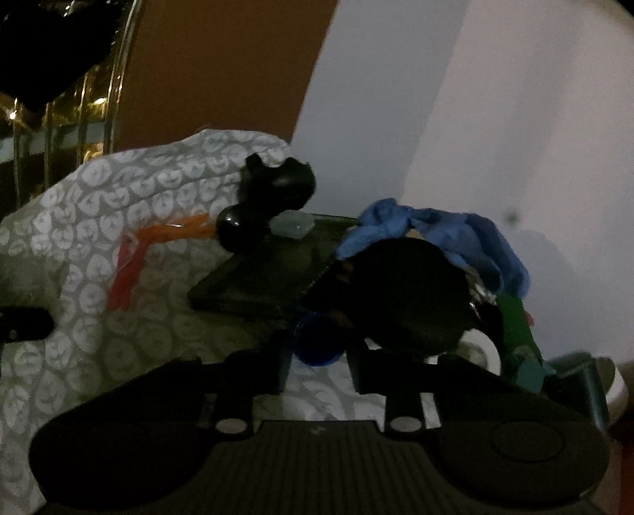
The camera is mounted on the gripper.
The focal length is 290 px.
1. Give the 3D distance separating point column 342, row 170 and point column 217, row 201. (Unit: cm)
11.2 cm
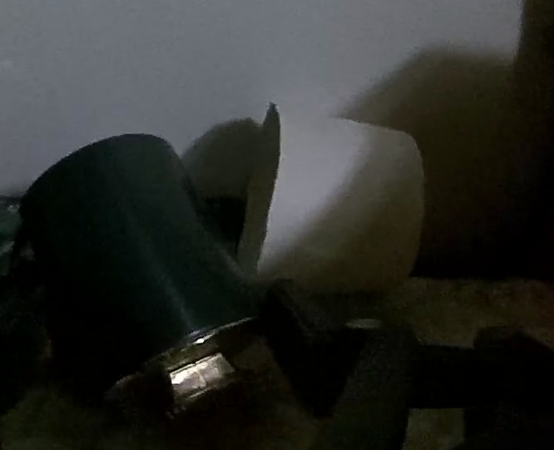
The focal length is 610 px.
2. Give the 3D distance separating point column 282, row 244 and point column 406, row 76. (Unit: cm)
7.4 cm
